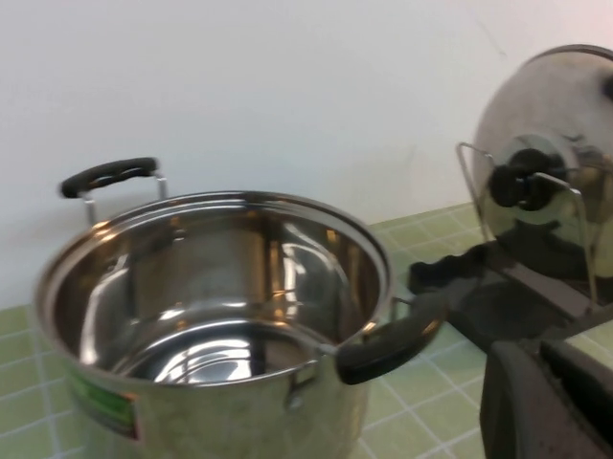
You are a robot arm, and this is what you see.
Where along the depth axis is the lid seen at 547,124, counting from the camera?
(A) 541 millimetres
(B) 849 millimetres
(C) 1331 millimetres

A

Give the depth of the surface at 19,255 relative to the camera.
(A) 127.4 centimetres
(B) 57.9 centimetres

B

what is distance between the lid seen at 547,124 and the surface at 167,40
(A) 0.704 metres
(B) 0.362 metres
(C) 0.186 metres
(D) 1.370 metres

B

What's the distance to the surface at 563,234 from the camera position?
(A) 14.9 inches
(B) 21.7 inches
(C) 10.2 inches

B

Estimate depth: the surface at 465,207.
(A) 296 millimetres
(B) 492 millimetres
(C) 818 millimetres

C

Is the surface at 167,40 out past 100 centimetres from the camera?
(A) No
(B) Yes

A

